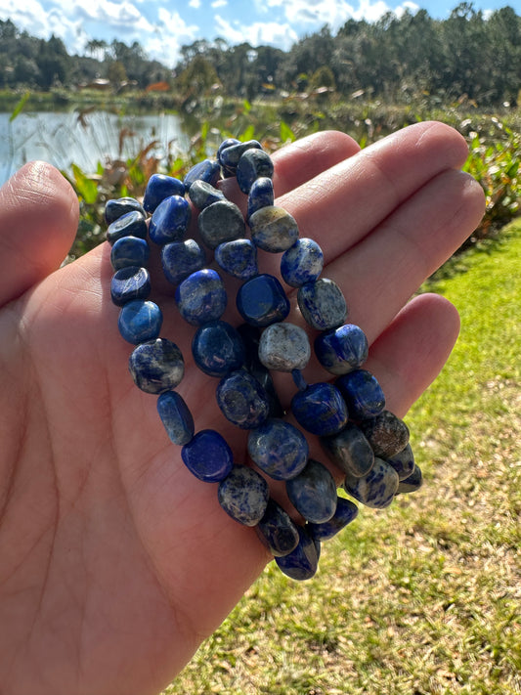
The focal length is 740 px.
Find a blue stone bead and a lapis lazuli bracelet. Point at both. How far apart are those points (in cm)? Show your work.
Blue stone bead: pixel (279, 449), depth ≈ 14.9 cm
Lapis lazuli bracelet: pixel (258, 357), depth ≈ 16.3 cm
Offset across the image ≈ 1.9 cm
Depth offset = 16.3 − 14.9 = 1.4 cm
Straight-line distance = √(offset across the image² + depth offset²) = √(1.9² + 1.4²) = 2.4 cm
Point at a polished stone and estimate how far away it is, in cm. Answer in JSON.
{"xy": [313, 493], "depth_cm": 15.1}
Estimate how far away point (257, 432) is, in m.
0.152
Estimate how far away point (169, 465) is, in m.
0.165
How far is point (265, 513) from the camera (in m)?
0.155
